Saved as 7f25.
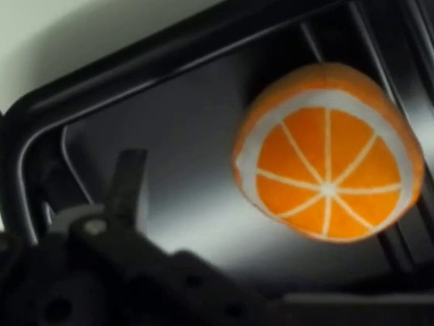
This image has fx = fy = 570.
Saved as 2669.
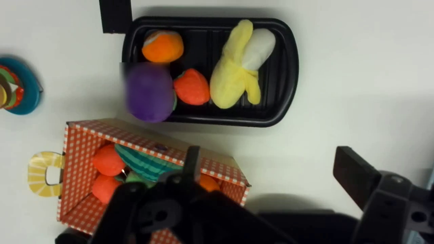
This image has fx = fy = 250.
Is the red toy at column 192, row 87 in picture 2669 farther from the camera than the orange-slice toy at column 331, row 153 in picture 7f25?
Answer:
Yes.
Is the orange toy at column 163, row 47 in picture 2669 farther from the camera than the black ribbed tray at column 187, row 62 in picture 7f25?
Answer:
Yes.
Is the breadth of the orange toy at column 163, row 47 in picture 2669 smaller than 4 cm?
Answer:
No.
